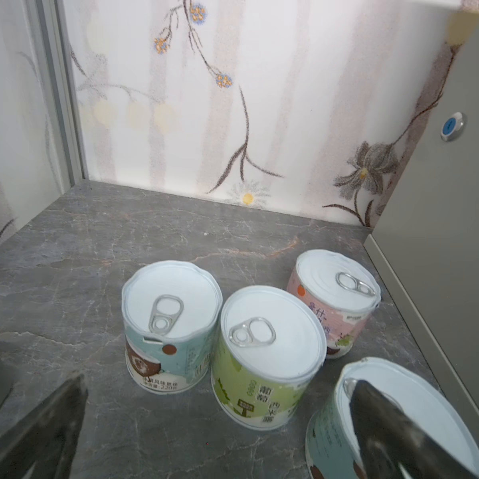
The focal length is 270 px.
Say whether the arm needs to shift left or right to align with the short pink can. right
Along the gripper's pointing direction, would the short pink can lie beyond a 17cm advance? No.
